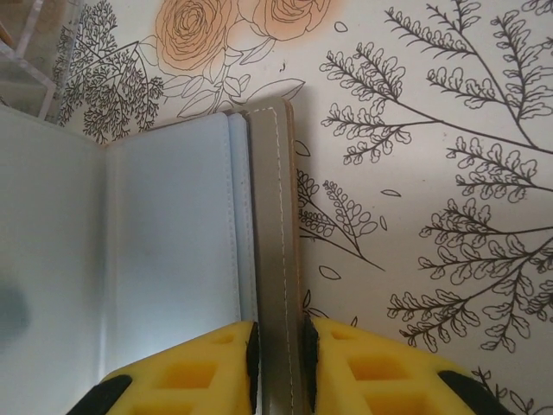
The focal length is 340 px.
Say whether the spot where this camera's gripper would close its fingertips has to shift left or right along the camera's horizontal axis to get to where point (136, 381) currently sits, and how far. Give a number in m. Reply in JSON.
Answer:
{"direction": "left", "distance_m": 0.028}

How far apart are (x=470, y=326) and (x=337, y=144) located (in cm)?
5.6

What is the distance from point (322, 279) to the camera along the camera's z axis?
94mm

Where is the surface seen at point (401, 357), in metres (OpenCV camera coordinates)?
(0.025, 0.030, 0.068)

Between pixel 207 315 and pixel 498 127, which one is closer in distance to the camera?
pixel 498 127

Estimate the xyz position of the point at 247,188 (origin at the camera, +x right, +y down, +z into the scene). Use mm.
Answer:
(-9, -5, 94)

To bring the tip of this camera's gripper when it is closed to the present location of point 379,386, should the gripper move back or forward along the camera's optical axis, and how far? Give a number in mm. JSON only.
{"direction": "back", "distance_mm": 34}

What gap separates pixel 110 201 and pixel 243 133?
0.188ft

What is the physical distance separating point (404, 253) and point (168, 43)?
0.11 m

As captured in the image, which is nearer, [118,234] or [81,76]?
[118,234]

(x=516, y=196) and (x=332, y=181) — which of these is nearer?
(x=516, y=196)

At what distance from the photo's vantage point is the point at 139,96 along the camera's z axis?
0.13 m

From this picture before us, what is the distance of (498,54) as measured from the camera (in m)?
0.08

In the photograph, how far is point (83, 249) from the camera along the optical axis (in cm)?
10.9

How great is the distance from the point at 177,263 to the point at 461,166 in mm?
83

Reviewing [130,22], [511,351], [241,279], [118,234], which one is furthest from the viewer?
[130,22]

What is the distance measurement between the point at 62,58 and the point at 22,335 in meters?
0.13

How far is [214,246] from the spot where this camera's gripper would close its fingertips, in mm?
32

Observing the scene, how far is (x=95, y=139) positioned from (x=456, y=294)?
5.79 inches

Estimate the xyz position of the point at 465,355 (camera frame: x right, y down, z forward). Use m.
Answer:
(0.043, 0.034, 0.077)

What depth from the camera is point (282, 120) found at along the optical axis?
92 millimetres

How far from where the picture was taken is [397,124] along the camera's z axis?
0.09m

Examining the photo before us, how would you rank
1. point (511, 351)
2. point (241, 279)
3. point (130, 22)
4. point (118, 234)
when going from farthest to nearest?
point (130, 22) → point (118, 234) → point (241, 279) → point (511, 351)

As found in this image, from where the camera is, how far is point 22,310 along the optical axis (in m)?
0.09

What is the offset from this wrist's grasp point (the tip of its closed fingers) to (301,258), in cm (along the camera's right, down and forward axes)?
(0.5, -2.1, 0.4)

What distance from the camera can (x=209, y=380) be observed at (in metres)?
0.07

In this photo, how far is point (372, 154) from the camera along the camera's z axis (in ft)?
0.30
